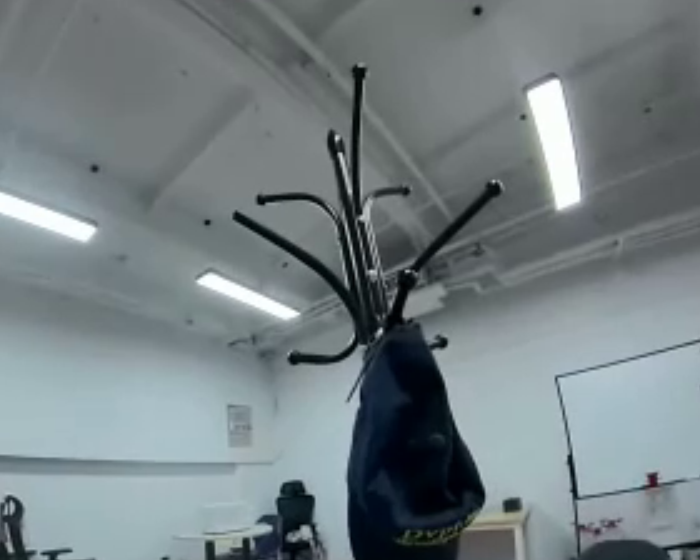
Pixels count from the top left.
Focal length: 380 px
Depth estimate for point (303, 278), please. Report lengths in m.

4.3 metres

Depth estimate for point (441, 198), please. Report lengths in m.

3.7 metres

Depth estimate for point (76, 488), please. Report lengths in m.

2.4 metres

Depth estimate for point (333, 121), please. Report lengths in m.

2.7 metres

